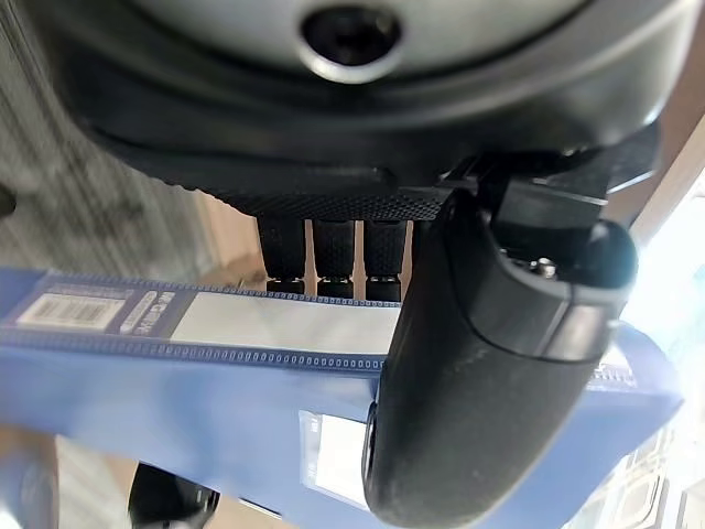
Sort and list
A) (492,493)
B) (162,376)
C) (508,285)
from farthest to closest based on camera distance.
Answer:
(162,376), (492,493), (508,285)

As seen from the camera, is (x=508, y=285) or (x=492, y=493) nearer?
(x=508, y=285)

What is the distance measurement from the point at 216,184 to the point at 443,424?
0.226ft

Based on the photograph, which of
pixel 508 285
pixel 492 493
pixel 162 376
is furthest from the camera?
pixel 162 376

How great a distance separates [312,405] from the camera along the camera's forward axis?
0.111 meters

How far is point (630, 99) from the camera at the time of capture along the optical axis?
5.1 centimetres

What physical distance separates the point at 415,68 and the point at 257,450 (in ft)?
0.457

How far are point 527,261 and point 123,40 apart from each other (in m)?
0.070

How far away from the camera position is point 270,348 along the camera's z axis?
107mm

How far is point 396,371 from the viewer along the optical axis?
0.078 metres

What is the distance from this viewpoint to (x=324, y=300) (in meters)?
0.121

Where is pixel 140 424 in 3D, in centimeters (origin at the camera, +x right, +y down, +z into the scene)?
(-8.8, 5.7, 12.9)

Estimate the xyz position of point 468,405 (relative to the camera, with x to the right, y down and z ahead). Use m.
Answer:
(0.020, 0.025, 0.067)

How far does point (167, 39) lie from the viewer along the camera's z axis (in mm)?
46

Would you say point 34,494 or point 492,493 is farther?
point 34,494

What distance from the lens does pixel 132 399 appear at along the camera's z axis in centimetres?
12.1

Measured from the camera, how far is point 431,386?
0.223 feet

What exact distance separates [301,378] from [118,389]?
0.068 metres

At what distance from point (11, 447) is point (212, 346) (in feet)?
0.356

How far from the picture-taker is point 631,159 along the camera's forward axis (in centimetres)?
5.8

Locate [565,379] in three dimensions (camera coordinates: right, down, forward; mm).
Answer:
(36, 19, 62)

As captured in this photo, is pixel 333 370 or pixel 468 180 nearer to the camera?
pixel 468 180
